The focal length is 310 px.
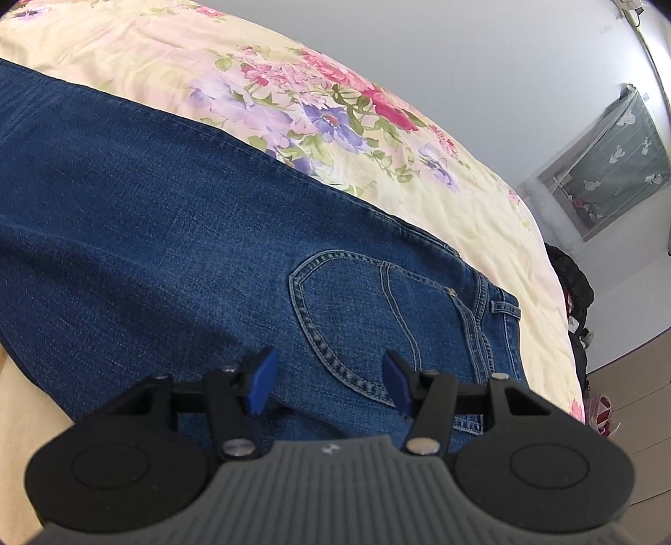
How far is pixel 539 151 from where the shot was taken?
1502 mm

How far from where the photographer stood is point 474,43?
111.7 centimetres

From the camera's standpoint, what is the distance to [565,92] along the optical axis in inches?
45.81

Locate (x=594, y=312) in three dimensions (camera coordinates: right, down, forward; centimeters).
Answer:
(246.4, 29.4, 217.8)

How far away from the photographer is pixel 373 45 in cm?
122.2

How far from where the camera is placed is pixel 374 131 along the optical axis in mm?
426

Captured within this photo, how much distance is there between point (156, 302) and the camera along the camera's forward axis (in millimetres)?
146

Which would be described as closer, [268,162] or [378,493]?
[378,493]

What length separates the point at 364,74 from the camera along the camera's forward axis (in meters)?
1.350

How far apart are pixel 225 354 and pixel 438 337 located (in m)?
0.171

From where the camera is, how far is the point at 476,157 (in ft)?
5.352

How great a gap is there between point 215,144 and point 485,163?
184.2 centimetres

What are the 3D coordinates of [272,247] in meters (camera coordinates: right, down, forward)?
(-0.043, -0.025, 0.226)

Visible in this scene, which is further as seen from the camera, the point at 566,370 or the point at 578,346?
the point at 578,346

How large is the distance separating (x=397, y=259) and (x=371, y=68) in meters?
1.493

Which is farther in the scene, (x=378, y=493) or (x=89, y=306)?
(x=89, y=306)

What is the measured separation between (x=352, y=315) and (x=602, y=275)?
9.914 ft

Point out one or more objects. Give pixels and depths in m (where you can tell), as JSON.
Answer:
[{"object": "back pocket", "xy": [356, 302], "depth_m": 0.230}, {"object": "jeans", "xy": [168, 210], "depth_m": 0.197}, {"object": "bed cover", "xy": [336, 105], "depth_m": 0.413}, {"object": "curtained window", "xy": [616, 159]}, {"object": "waistband", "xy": [499, 310], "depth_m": 0.304}]
